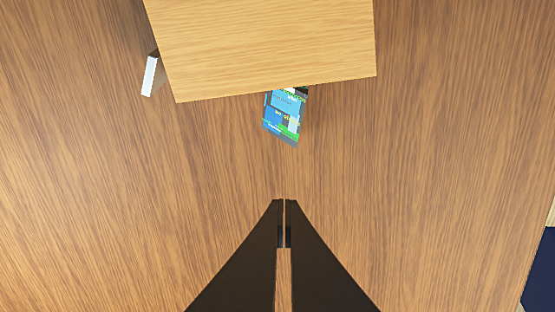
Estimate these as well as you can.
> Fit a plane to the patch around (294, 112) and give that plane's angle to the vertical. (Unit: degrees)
53
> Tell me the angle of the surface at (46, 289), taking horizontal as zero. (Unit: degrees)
0
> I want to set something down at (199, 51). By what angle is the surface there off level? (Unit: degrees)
0
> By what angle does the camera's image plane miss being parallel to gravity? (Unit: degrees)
59
